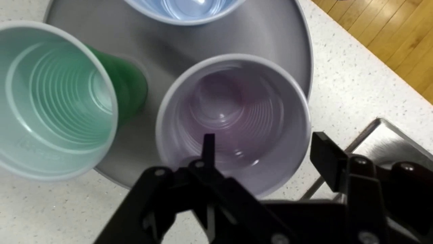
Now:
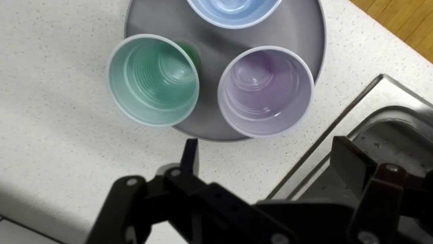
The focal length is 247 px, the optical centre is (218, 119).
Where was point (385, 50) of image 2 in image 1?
[382, 88]
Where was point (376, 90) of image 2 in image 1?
[372, 138]
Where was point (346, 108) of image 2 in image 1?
hidden
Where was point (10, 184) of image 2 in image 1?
out of view
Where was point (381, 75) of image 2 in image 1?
[378, 119]
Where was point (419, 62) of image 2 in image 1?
[423, 106]
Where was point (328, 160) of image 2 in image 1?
hidden
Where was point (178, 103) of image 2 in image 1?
[99, 142]
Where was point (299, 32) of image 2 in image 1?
[278, 58]
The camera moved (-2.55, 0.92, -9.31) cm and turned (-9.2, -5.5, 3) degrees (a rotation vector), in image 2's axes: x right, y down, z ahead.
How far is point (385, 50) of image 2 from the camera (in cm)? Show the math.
Match in image 1: (382, 88)
Lens distortion: small
Corrected for the turn = (382, 88) rotated by (9.2, 5.5, -3) degrees = (423, 32)
Parallax in x = 423 − 385 = 38 px
Pixels from centre = 423 − 218 = 205 px
Depth = (focal length × move right − pixels from centre × move ahead) / parallax = (247 × (-2.55) − 205 × (-9.31)) / 38 = (-629.85 − (-1908.55)) / 38 = 1278.7 / 38 = 33.6 cm
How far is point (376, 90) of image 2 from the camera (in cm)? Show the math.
Match in image 1: (372, 138)
Lens distortion: small
Corrected for the turn = (372, 138) rotated by (9.2, 5.5, -3) degrees = (408, 89)
Parallax in x = 408 − 376 = 32 px
Pixels from centre = 408 − 218 = 190 px
Depth = (focal length × move right − pixels from centre × move ahead) / parallax = (247 × (-2.55) − 190 × (-9.31)) / 32 = (-629.85 − (-1768.9)) / 32 = 1139.05 / 32 = 35.6 cm
